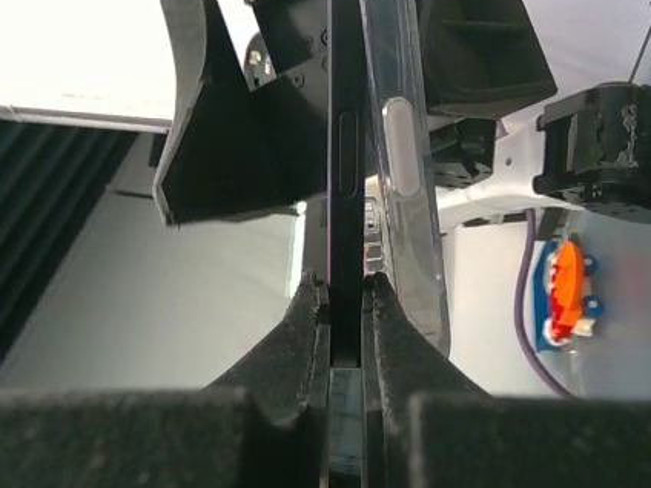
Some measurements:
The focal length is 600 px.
Hey, which is nearer the camera, the spot at pixel (x=95, y=46) or the spot at pixel (x=128, y=287)?
Answer: The spot at pixel (x=95, y=46).
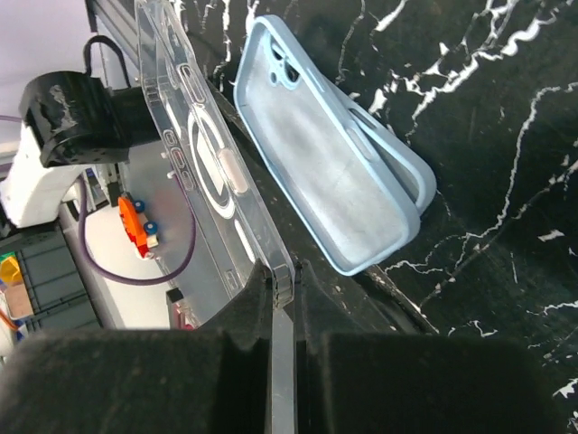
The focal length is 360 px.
Hey, which is nearer the camera, the spot at pixel (x=402, y=301) or the spot at pixel (x=24, y=330)?
Answer: The spot at pixel (x=402, y=301).
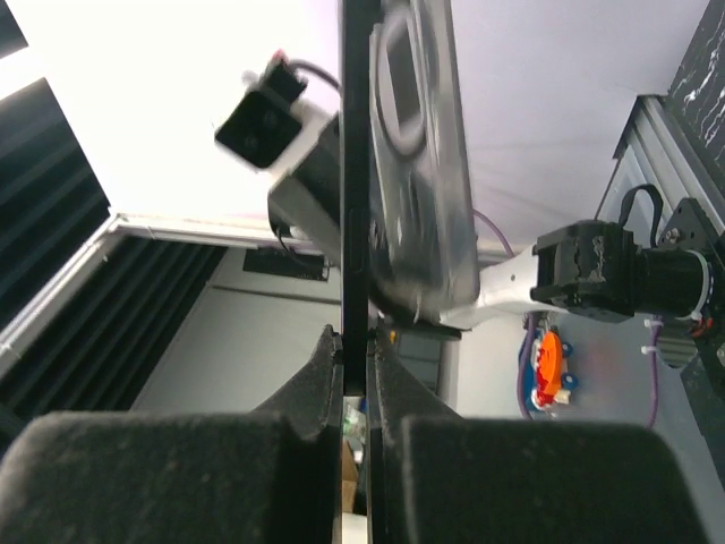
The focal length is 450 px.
Hey, which is nearer the camera, the spot at pixel (x=288, y=391) or the spot at pixel (x=656, y=162)?
Answer: The spot at pixel (x=288, y=391).
